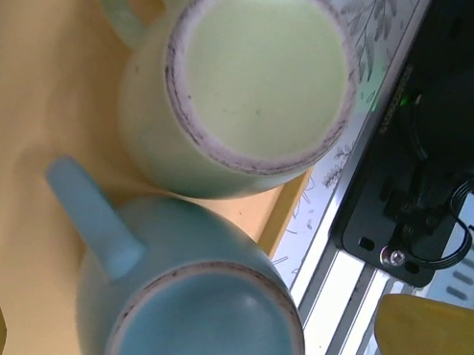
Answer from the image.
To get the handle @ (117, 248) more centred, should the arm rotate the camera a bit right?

No

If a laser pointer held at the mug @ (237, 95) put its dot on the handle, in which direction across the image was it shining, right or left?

Left

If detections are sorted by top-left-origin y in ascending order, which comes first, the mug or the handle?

The mug

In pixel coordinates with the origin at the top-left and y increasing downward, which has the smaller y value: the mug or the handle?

The mug

